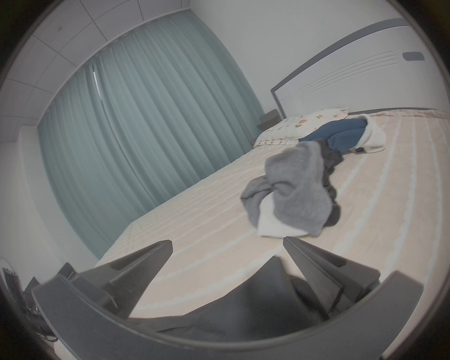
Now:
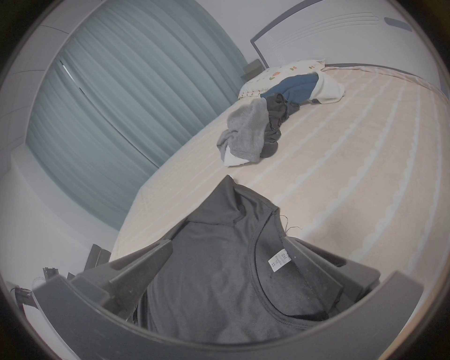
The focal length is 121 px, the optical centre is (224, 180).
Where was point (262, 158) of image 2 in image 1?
[323, 228]
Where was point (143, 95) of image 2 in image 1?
[159, 126]
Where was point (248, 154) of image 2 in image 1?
[312, 223]
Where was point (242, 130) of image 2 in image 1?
[306, 183]
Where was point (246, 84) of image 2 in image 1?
[265, 132]
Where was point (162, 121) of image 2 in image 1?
[172, 158]
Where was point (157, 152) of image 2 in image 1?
[159, 188]
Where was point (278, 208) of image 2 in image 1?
out of view
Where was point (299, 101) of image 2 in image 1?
[342, 149]
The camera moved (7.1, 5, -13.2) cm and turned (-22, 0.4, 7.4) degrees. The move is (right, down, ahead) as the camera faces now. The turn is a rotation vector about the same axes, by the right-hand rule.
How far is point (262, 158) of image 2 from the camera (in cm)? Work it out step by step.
Same point in image 1: (323, 228)
Lens distortion: too large to triangulate
Depth ≈ 31.2 cm
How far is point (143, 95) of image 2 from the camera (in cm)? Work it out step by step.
Same point in image 1: (159, 126)
Lens distortion: too large to triangulate
Depth ≈ 99.1 cm
